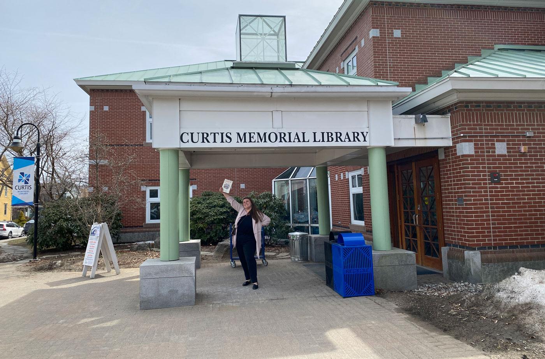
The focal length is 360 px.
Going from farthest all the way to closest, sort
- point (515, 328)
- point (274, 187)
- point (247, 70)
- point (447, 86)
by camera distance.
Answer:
point (274, 187), point (247, 70), point (447, 86), point (515, 328)

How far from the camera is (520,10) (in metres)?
10.5

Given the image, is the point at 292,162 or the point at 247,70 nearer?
the point at 247,70

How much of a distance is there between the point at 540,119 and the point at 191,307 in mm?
7374

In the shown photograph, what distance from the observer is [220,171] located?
56.1 feet

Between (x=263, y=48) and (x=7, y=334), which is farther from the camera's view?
(x=263, y=48)

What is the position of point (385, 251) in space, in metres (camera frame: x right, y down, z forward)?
(2.05, 1.30, 6.50)

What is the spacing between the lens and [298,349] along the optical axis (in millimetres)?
4055

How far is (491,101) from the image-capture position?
22.6 feet

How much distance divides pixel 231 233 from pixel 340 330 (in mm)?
6026

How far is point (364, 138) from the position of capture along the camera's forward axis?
21.8ft

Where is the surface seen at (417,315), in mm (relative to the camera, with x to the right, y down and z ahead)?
(2048, 1932, 5090)

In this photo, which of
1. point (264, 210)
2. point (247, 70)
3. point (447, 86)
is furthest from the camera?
point (264, 210)

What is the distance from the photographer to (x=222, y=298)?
630cm

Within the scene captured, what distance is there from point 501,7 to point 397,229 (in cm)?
719

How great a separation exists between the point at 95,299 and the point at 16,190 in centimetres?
678

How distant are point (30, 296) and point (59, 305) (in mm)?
1223

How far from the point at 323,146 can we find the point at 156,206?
11.9 meters

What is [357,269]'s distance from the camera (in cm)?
616

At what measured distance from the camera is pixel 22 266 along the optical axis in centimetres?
1088

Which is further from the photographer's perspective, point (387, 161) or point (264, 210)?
point (264, 210)

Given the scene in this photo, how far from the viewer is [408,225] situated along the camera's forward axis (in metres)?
9.01

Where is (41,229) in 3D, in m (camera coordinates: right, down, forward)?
(-8.66, 1.89, 13.48)
